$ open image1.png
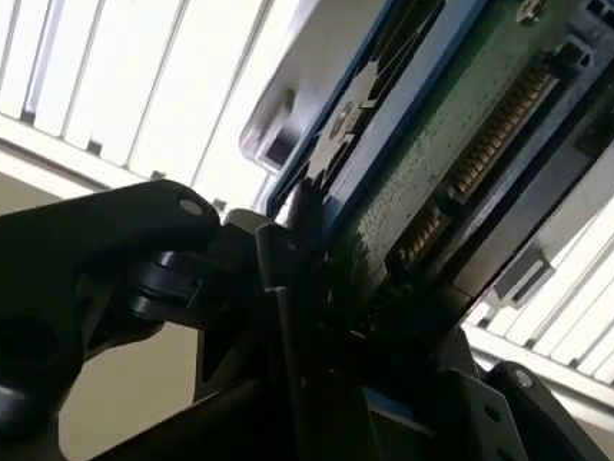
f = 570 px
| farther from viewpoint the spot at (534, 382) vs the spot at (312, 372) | The spot at (534, 382) |
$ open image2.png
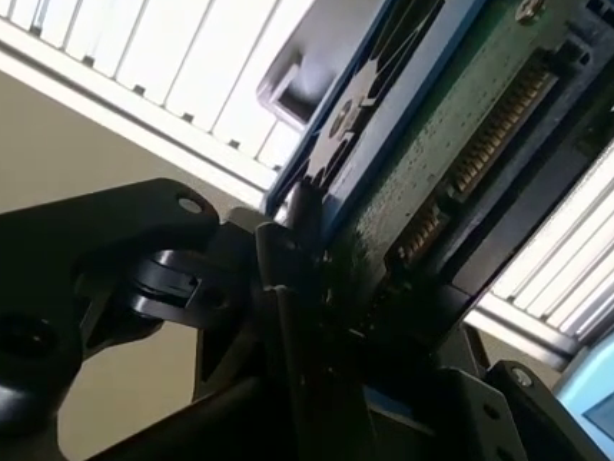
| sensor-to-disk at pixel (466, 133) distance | 9.8 cm |
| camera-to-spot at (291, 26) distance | 41.3 cm |
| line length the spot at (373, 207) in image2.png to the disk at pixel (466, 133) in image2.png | 2.6 cm |
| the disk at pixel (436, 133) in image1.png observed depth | 10.7 cm |
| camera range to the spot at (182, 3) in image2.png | 40.9 cm |
